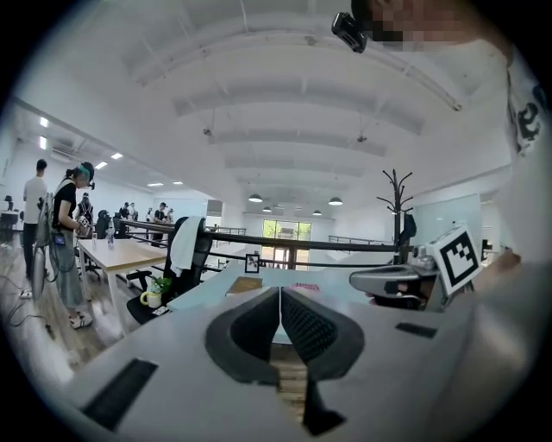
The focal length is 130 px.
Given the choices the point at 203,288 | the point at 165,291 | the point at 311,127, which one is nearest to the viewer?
the point at 203,288

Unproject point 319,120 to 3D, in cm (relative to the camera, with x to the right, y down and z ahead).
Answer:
(98.5, -235.9, 249.8)

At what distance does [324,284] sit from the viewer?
847 millimetres

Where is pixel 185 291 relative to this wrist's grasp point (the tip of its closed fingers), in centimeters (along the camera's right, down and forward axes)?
(-78.4, 53.7, 76.8)

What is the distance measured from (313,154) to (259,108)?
7.250ft

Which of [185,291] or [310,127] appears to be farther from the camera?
[310,127]

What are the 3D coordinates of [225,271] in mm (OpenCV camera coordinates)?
(-407, 395, 944)

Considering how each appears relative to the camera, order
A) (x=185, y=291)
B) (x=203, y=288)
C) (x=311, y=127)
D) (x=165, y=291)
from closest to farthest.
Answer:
(x=203, y=288), (x=165, y=291), (x=185, y=291), (x=311, y=127)

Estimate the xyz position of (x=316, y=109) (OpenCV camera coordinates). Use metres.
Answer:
(0.821, -2.378, 2.178)

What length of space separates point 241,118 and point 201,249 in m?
3.215

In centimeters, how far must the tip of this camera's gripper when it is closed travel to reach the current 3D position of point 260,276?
90.9

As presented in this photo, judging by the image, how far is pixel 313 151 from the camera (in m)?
3.663

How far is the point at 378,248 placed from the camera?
1.194m

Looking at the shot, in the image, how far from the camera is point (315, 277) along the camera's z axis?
98.0 centimetres

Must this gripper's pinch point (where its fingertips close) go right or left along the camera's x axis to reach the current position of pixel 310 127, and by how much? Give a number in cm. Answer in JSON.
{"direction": "right", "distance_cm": 81.3}

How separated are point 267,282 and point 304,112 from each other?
3.257m

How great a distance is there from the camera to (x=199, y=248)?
1.021 meters

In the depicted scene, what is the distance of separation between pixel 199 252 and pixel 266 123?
10.814 feet

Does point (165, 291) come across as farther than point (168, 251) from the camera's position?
No

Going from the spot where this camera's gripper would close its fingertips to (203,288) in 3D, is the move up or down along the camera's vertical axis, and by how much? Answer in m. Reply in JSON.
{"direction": "down", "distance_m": 0.322}

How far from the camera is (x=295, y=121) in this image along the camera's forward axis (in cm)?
264.8

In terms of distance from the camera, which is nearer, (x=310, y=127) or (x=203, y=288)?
(x=203, y=288)

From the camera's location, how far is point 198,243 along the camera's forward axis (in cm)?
103.0

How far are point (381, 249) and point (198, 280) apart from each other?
6.020 feet

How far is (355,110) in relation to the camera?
1.943 m

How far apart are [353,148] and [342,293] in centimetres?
400.4

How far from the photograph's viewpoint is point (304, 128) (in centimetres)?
285.0
